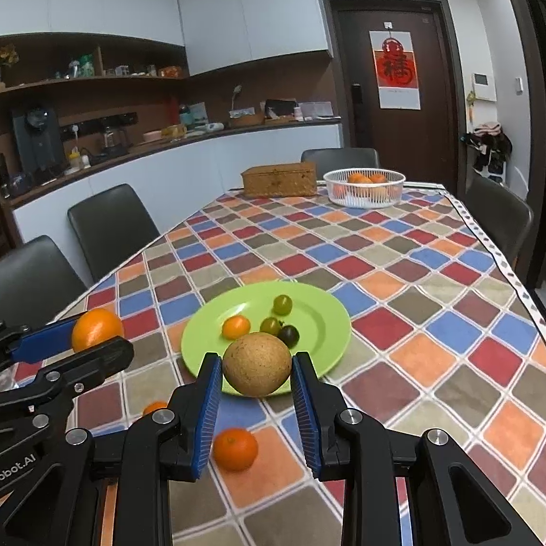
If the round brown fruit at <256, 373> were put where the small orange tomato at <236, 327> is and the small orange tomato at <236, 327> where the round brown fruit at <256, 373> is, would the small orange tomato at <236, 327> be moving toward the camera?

Yes.

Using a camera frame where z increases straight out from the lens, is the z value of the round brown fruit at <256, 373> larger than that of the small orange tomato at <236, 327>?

No.

